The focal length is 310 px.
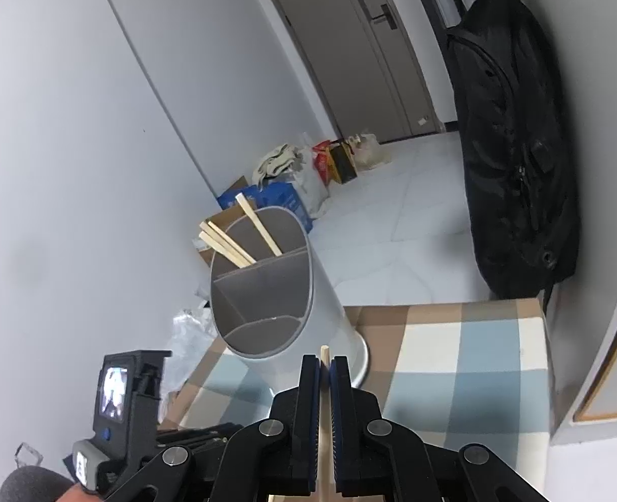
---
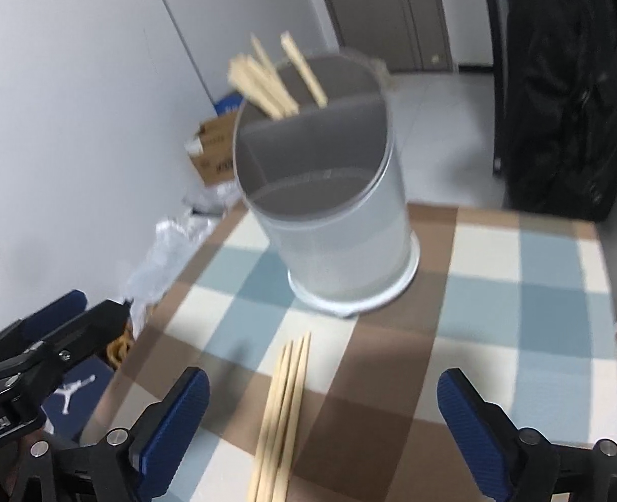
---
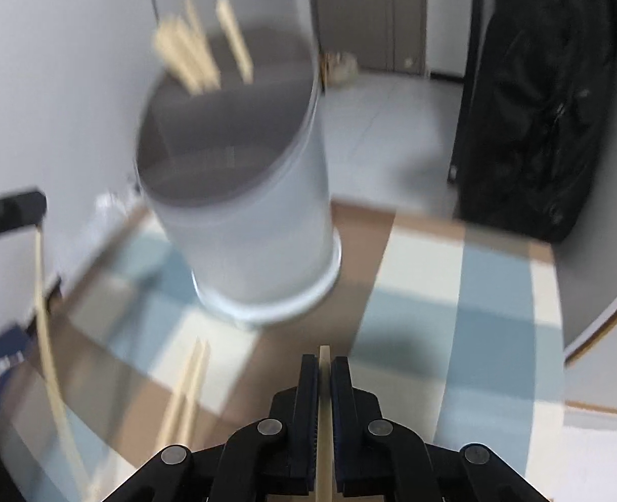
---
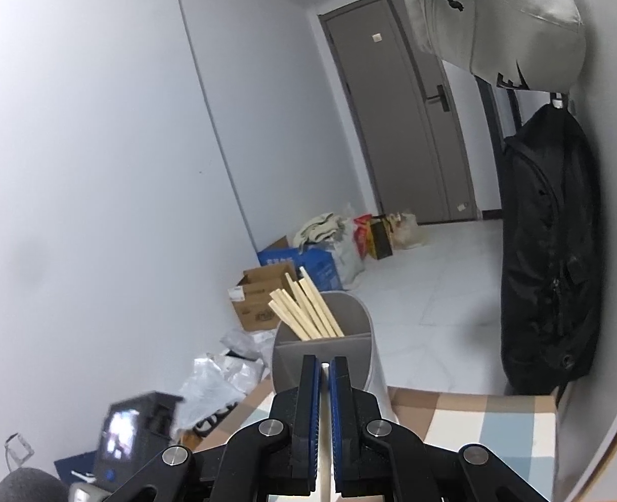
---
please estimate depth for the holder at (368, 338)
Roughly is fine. Its depth is about 27 centimetres.
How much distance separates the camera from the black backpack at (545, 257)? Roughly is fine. Its depth is about 30 centimetres.
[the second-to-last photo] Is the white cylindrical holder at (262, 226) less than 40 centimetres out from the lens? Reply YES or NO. YES
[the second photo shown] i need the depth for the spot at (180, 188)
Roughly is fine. Looks like 114 centimetres.
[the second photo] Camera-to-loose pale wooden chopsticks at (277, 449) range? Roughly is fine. I'd say 18 centimetres.
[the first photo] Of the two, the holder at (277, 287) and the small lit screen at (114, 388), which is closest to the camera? The small lit screen is closest.
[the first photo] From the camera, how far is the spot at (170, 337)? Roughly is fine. Its depth is about 111 centimetres.
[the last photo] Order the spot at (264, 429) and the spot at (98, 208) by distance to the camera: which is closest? Closer: the spot at (264, 429)
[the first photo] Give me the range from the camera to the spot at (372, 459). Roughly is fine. Looks like 6 centimetres.
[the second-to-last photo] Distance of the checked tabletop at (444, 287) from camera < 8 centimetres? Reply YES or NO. NO
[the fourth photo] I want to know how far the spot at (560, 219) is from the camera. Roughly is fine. Somewhere near 28 centimetres.
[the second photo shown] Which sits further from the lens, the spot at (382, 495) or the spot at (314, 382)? It's the spot at (314, 382).
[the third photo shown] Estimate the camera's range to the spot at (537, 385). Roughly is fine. 14 centimetres, roughly.
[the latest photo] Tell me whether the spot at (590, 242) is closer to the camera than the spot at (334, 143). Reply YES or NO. YES
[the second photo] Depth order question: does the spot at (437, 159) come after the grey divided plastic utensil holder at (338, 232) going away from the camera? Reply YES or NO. YES
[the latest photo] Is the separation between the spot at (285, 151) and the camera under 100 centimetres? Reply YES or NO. NO
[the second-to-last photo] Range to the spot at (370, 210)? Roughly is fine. Around 28 centimetres.
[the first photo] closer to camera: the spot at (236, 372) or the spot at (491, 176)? The spot at (491, 176) is closer.
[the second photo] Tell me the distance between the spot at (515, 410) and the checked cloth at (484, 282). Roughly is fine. Somewhere around 11 centimetres.
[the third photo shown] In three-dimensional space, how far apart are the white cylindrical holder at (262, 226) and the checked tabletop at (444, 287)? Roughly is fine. The distance is about 14 centimetres.
